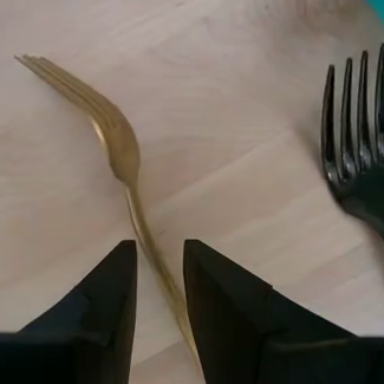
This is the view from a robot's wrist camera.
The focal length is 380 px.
Find out if the gold fork @ <113, 137> is farther than 0.07 metres from the camera

Yes.

At what distance from the camera does the surface at <213, 364> appear?

The scene depth at the surface at <213, 364> is 0.08 metres.

The surface at <195, 365> or the surface at <75, 20>, farther from camera?

Comparing the surface at <195, 365> with the surface at <75, 20>, the object at greater depth is the surface at <195, 365>.

What's the z-distance of the surface at <336, 77> from the camera?

Measured from the camera, the surface at <336, 77> is 0.14 metres away.

Tell me if the surface at <322, 13> is nearer to the camera than 0.09 metres.

No.

how far is it the surface at <195, 365> to the gold fork @ <113, 137>

Measured point to point, the surface at <195, 365> and the gold fork @ <113, 137> are 0.09 metres apart.

